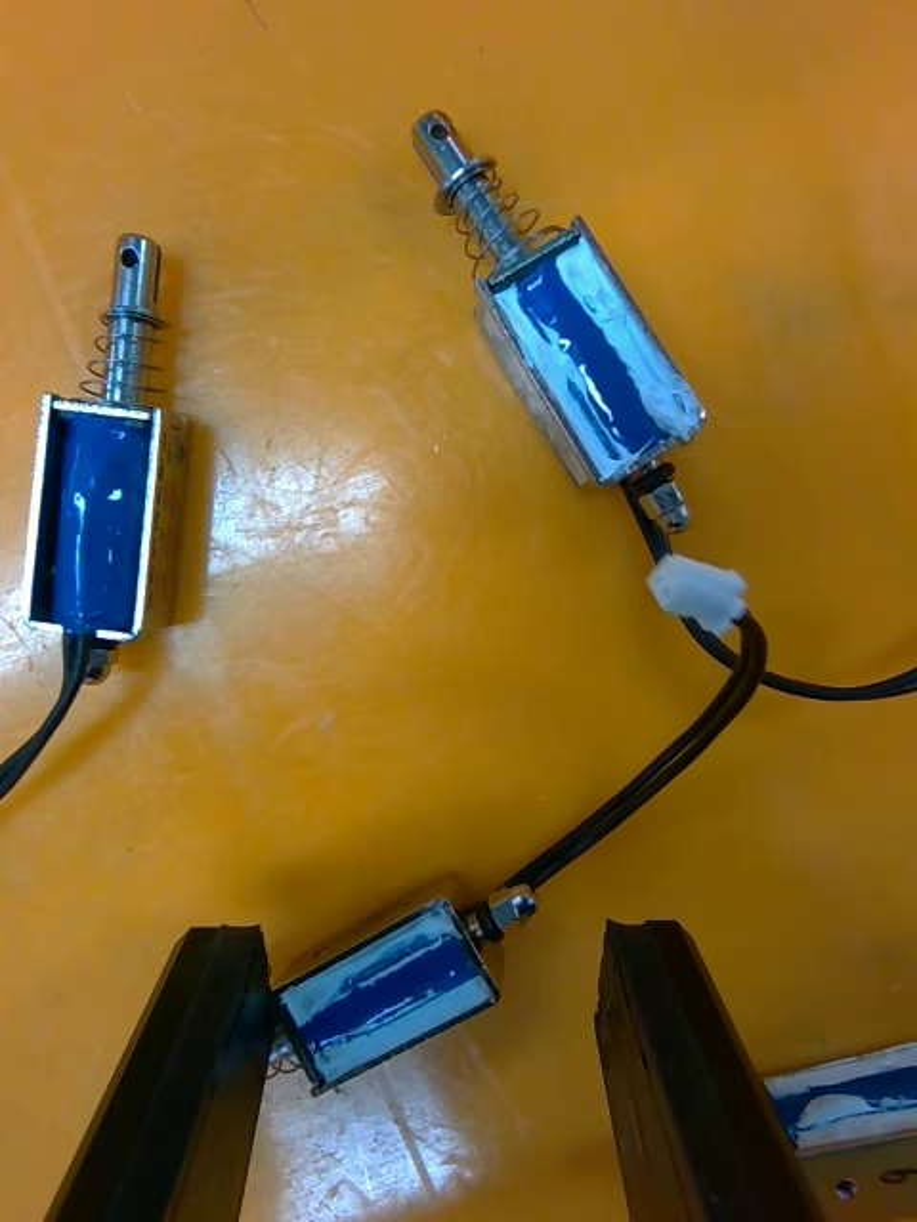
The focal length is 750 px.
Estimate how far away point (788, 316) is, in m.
0.106
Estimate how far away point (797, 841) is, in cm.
11.6
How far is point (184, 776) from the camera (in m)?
0.112
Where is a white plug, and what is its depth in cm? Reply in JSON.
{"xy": [715, 600], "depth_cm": 10.7}
